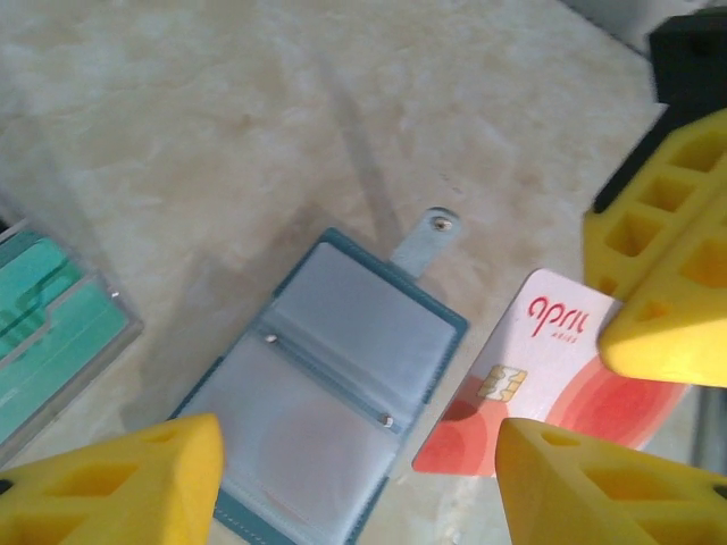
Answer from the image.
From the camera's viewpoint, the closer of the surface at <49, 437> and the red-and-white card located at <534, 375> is the red-and-white card located at <534, 375>.
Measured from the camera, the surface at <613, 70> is 45 cm away.
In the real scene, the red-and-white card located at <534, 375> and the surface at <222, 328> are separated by 17 cm, point to point.
